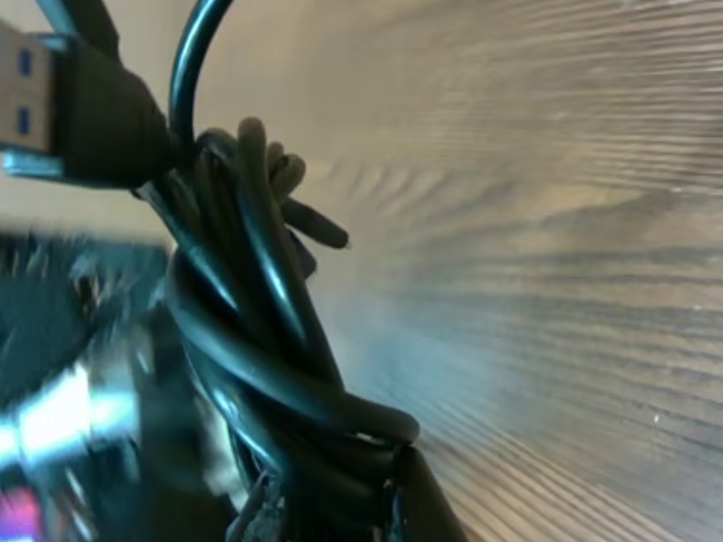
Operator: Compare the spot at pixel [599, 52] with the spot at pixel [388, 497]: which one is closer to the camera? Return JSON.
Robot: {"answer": "spot at pixel [388, 497]"}
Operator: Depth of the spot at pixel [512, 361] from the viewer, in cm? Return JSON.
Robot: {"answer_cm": 29.1}
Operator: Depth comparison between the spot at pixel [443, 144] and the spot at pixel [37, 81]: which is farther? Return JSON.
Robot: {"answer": "spot at pixel [443, 144]"}
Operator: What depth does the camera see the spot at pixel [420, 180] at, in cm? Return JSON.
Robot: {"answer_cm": 34.8}
